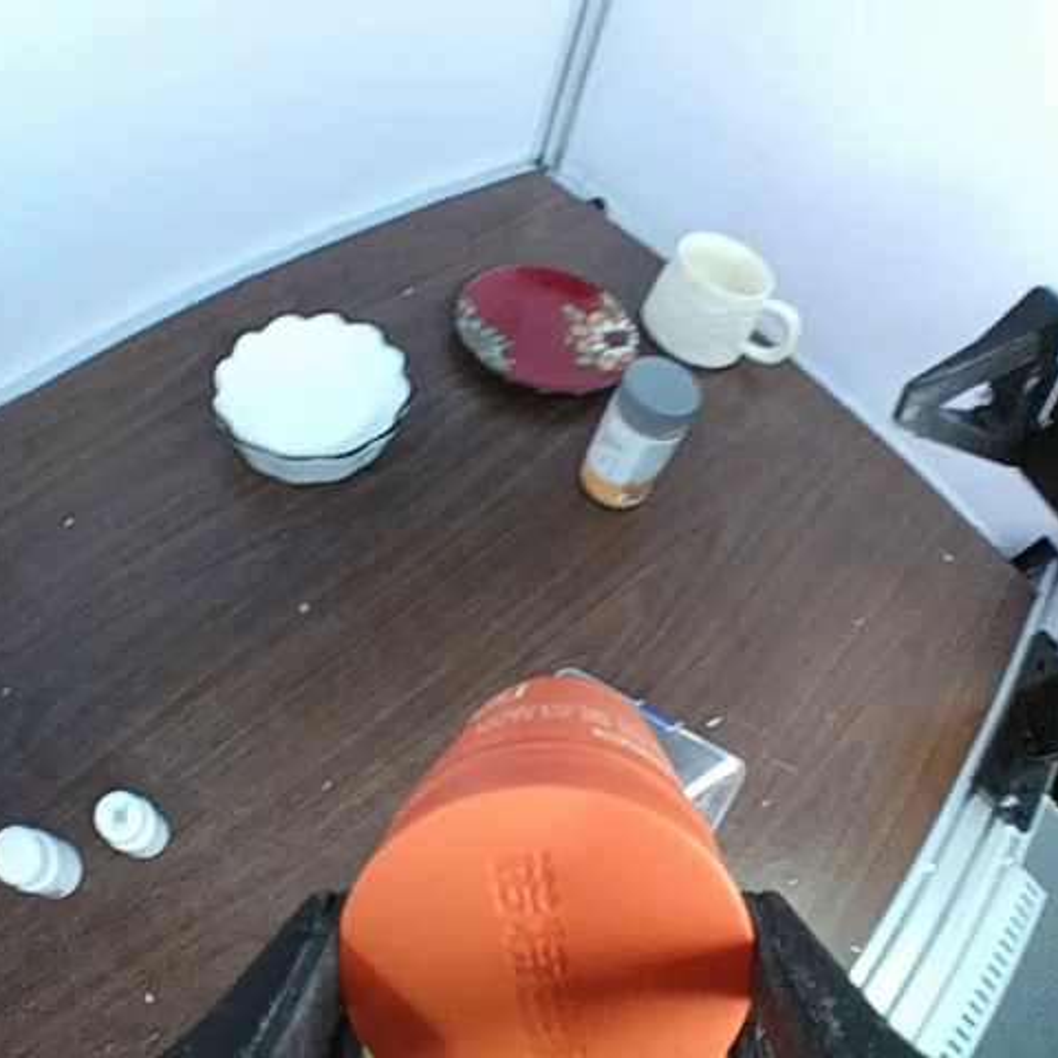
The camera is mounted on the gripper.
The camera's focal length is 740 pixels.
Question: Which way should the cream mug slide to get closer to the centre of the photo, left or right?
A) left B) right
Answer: A

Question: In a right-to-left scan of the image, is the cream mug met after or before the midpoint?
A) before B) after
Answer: A

